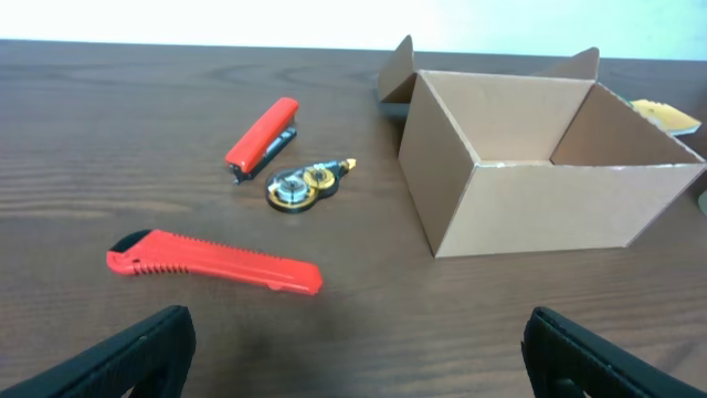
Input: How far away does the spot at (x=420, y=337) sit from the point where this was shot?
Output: around 24.3 centimetres
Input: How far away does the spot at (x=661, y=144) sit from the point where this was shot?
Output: around 30.4 centimetres
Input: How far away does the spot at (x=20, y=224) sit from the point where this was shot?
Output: around 26.9 centimetres
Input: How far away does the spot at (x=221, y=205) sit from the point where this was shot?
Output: around 30.8 centimetres
